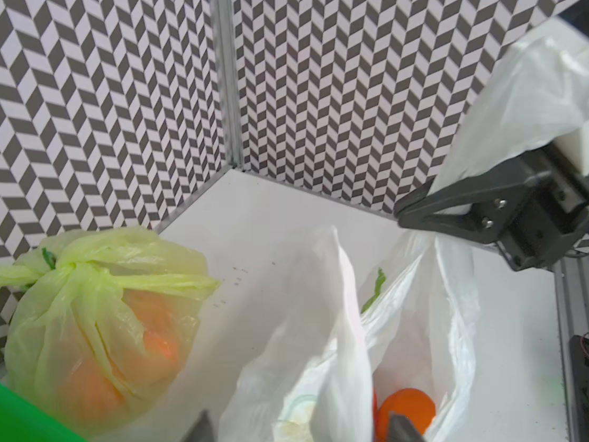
1. Please report the left/right offset of the yellow-green bag at <102, 327> from the gripper.
A) right 191 mm B) left 191 mm
B
2. What's the camera depth reading for the yellow-green bag at <102, 327>?
A) 833 mm B) 379 mm
B
